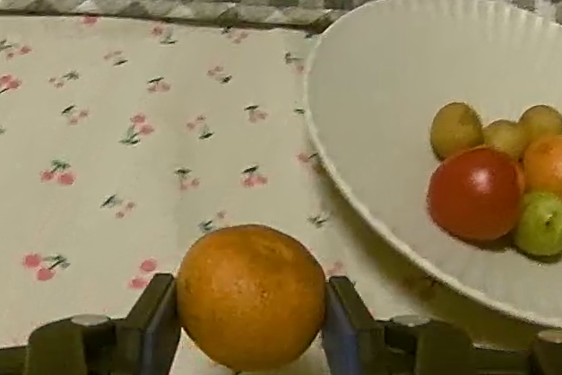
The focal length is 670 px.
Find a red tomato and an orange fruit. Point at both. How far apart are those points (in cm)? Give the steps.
Red tomato: at (474, 193), depth ≈ 24.8 cm
Orange fruit: at (558, 168), depth ≈ 27.5 cm
Offset across the image ≈ 5.1 cm
Depth offset = 27.5 - 24.8 = 2.7 cm
Total distance = √(offset across the image² + depth offset²) = √(5.1² + 2.7²) = 5.8 cm
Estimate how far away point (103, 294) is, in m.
0.241
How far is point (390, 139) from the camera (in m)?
0.301
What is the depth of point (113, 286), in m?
0.244
